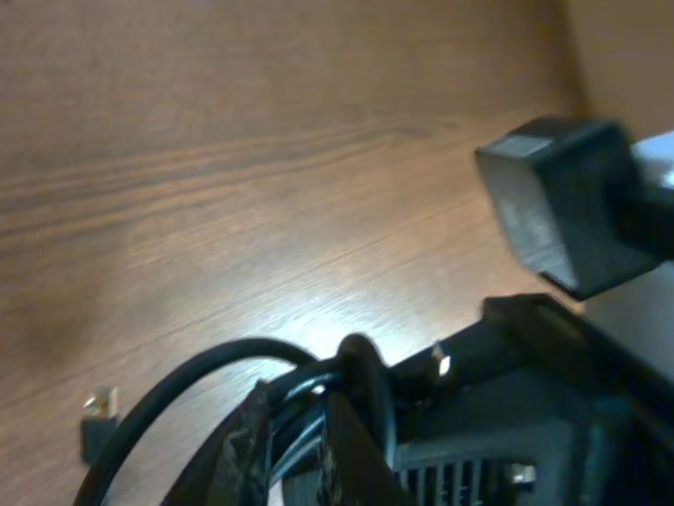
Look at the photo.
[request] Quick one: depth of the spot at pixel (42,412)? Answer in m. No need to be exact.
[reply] about 0.22 m
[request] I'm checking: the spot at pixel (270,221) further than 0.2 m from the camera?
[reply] yes
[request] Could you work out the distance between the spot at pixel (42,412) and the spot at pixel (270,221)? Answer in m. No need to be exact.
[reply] about 0.17 m
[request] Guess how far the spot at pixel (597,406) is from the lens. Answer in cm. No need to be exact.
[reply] about 11 cm
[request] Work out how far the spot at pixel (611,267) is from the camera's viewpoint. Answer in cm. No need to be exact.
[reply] about 11 cm
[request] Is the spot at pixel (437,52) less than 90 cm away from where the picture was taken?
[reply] yes
